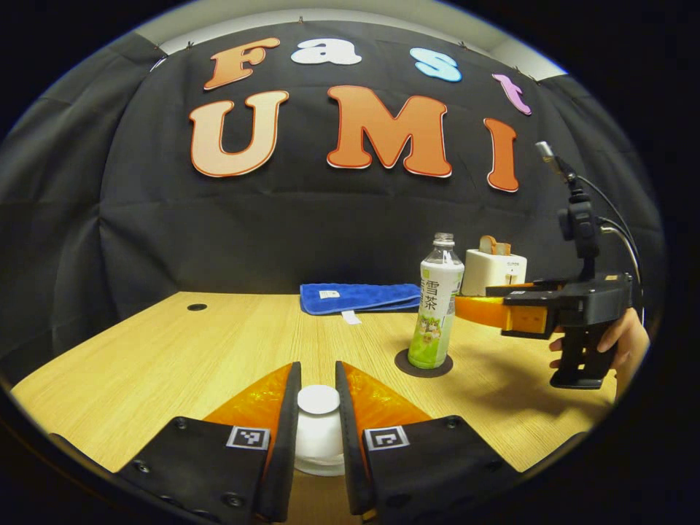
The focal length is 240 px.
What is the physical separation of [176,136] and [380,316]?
0.87m

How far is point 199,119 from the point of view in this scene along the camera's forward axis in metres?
0.49

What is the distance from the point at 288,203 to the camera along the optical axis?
2.000 feet

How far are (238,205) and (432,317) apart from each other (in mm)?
588

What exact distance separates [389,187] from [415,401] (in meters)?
0.57

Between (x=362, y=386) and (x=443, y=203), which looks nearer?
(x=362, y=386)

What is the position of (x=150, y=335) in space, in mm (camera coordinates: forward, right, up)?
(326, -403, -174)

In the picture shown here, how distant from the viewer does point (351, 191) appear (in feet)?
2.01

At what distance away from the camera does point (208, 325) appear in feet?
1.43

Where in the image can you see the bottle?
(436, 312)

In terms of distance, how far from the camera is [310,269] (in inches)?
26.16

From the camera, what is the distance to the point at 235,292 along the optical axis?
0.66 meters

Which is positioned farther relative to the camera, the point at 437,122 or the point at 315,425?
the point at 437,122

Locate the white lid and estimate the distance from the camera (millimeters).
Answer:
(319, 399), 100 millimeters

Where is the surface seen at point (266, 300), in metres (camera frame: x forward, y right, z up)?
(0.636, -0.240, -0.127)

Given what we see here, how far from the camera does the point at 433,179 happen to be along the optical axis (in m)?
0.61

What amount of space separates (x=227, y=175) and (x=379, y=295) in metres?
0.58

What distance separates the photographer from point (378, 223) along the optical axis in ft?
2.10

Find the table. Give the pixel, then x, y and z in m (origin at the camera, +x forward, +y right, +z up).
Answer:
(198,350), at (0.328, -0.267, -0.182)

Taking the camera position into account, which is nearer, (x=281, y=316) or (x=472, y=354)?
(x=472, y=354)
